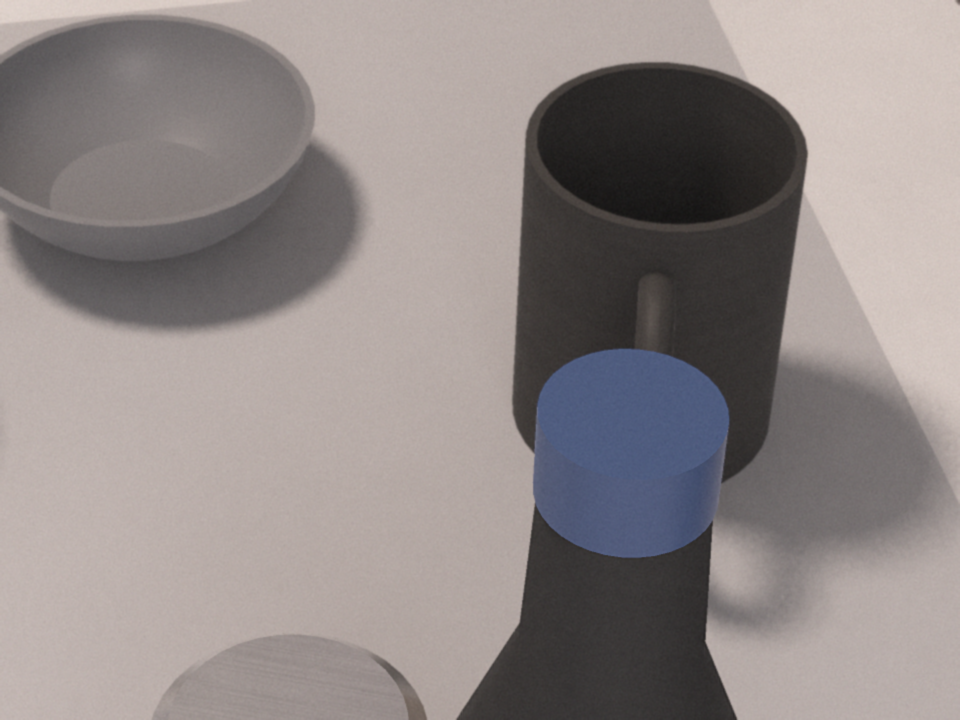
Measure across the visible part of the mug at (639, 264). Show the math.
Actual size ≈ 7.3 cm
Edge pixels: (520, 247), (788, 286)
Size in the image = √((788 − 520)² + (286 − 247)²) = 271 px
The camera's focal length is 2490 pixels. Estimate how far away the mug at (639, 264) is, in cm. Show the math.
Depth = focal length × actual size ÷ size in the image = 2490 × 7.3 ÷ 271 = 67.1 cm
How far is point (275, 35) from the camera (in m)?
0.869
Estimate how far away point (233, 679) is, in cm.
47.3
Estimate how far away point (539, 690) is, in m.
0.418
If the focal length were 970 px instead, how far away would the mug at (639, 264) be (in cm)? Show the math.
Depth = focal length × actual size ÷ size in the image = 970 × 7.3 ÷ 271 = 26.1 cm
